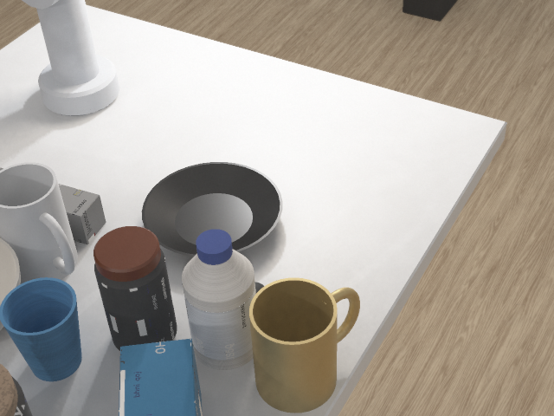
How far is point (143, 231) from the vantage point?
76.8 cm

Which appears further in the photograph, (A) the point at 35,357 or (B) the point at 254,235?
(B) the point at 254,235

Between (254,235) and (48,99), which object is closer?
(254,235)

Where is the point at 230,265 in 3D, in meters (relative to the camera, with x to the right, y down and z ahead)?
(-0.039, 0.049, 0.738)

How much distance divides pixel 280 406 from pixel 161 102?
493mm

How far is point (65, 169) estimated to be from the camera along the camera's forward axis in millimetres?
1024

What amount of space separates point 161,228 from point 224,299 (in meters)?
0.210

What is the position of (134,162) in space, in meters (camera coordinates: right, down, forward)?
(-0.168, -0.054, 1.028)

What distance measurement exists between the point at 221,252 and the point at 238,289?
0.130 feet

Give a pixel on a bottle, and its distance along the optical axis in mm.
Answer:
(219, 302), 737 mm

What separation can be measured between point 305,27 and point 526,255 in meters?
1.006

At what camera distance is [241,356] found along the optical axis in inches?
31.25

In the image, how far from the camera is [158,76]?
1.160m

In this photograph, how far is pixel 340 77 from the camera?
114.2cm

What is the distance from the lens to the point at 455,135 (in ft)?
3.417

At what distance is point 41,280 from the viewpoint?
0.785m

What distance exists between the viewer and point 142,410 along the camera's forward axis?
0.676 m

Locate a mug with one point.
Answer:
(35, 222)

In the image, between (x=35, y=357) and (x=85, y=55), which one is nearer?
(x=35, y=357)
